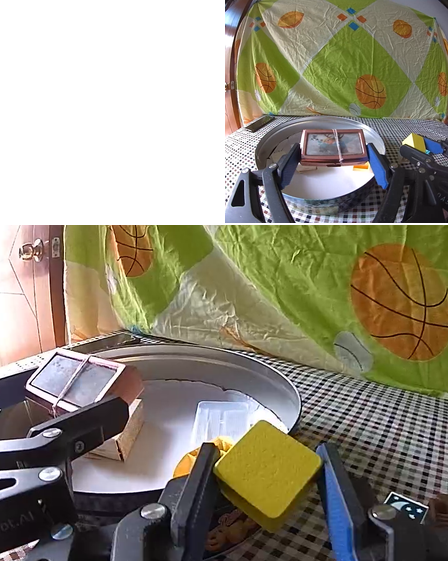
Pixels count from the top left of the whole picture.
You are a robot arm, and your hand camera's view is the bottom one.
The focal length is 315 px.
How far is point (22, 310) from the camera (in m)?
0.775
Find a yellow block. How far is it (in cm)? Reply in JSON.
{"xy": [267, 473], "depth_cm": 10.2}
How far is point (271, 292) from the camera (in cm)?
48.2
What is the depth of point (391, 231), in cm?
36.2
